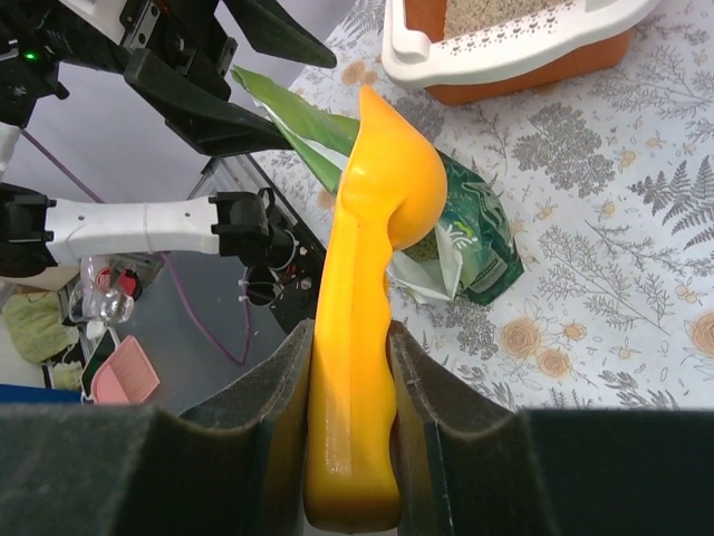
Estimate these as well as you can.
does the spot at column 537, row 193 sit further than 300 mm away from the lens yes
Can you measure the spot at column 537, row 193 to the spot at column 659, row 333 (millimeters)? 192 mm
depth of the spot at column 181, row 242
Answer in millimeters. 563 mm
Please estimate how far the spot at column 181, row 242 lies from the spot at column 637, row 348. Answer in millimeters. 526 mm
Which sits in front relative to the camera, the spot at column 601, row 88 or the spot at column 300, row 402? the spot at column 300, row 402
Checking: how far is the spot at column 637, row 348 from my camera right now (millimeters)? 410 mm
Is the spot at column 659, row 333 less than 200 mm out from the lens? no
